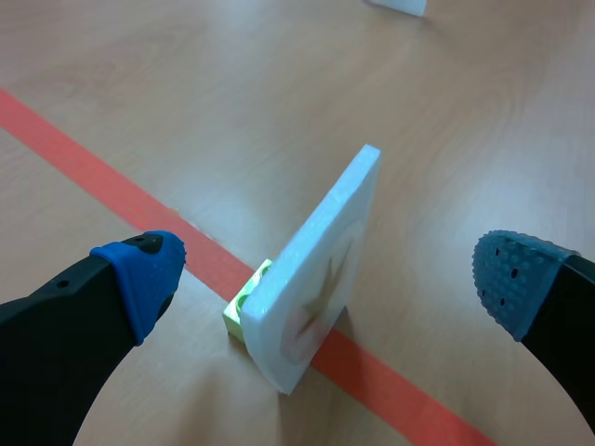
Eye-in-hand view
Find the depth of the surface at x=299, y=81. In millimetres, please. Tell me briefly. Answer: Looks like 248 millimeters.
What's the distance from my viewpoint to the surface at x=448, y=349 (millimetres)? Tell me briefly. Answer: Approximately 158 millimeters.
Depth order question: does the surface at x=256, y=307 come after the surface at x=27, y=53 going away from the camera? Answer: No
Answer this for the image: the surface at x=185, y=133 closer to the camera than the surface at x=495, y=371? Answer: No
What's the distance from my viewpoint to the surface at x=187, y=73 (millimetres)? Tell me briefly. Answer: Estimated at 245 millimeters.
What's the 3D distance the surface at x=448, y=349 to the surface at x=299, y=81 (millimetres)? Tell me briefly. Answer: Around 190 millimeters, point to point.
